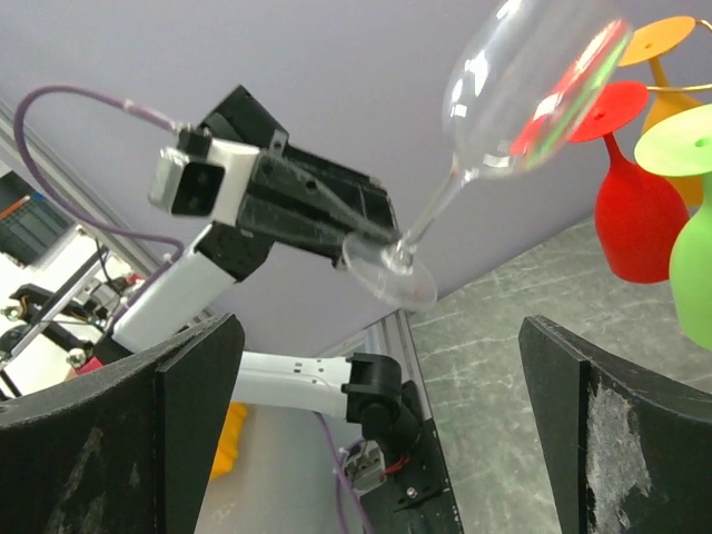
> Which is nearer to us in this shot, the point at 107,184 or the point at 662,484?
the point at 662,484
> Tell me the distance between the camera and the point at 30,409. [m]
0.079 meters
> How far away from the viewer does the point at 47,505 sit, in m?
0.071 meters
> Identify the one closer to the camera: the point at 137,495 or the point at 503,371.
the point at 137,495
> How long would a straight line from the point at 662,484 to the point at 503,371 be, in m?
0.640 meters
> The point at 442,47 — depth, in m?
0.692 meters
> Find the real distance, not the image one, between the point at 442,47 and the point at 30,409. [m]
0.724 meters
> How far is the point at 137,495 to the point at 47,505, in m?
0.025 meters
